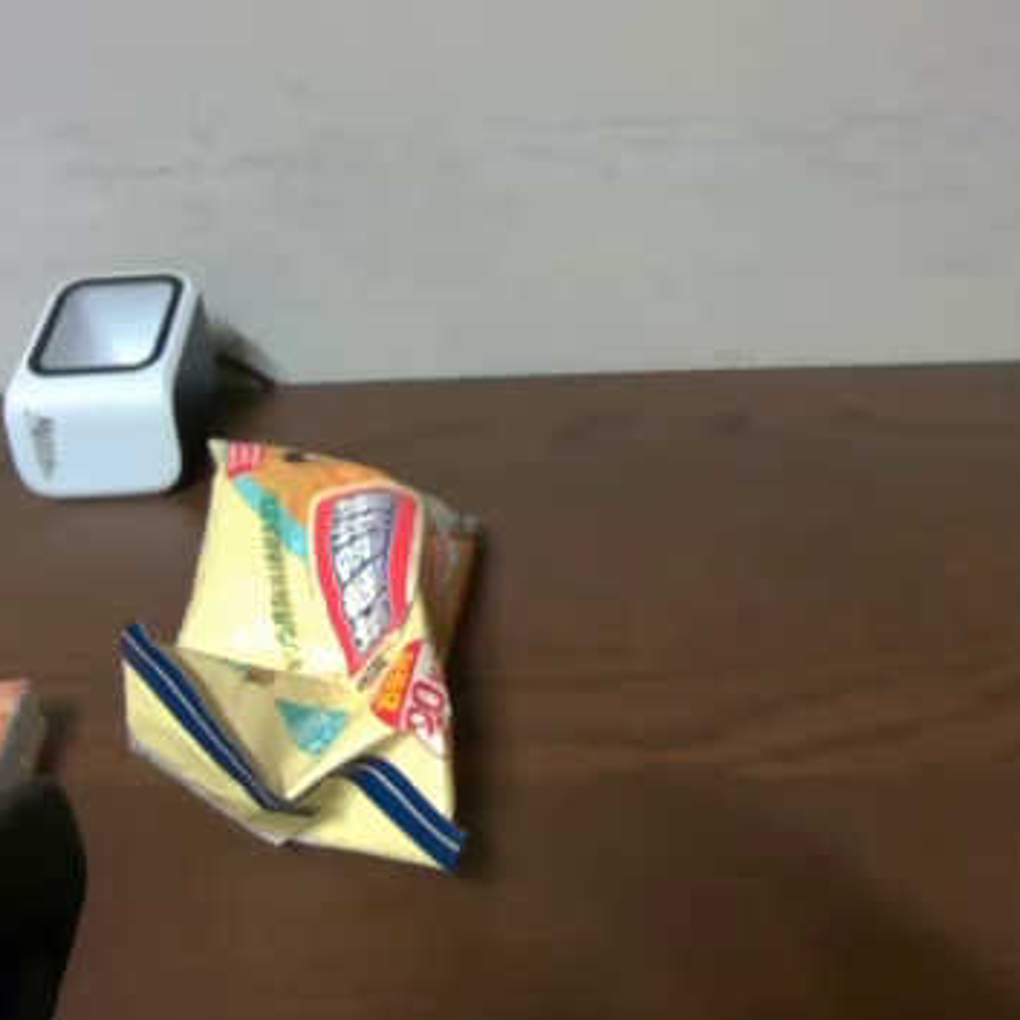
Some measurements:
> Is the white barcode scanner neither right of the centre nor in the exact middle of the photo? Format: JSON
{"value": "yes"}
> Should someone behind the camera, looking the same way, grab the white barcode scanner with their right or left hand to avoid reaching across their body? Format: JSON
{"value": "left"}
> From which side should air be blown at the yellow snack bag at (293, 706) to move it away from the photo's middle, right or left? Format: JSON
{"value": "right"}
